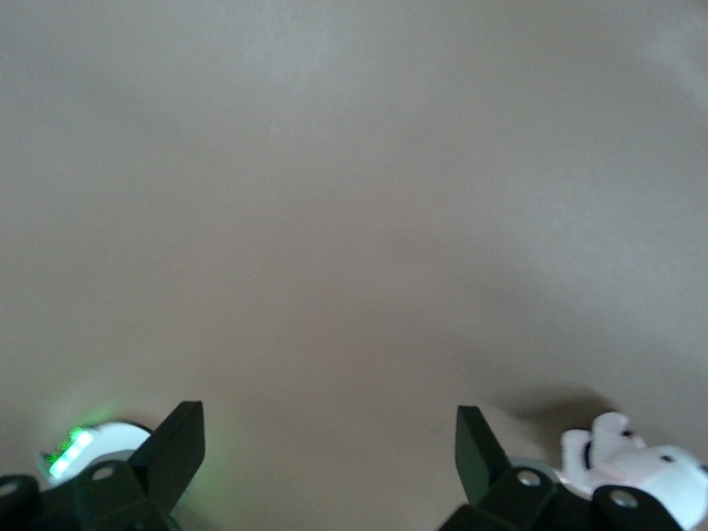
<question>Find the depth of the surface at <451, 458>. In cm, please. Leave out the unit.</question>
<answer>65.1</answer>
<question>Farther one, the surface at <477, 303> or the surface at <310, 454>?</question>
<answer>surface at <310, 454></answer>
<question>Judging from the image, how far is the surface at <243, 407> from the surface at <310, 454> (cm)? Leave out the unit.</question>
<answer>12.8</answer>
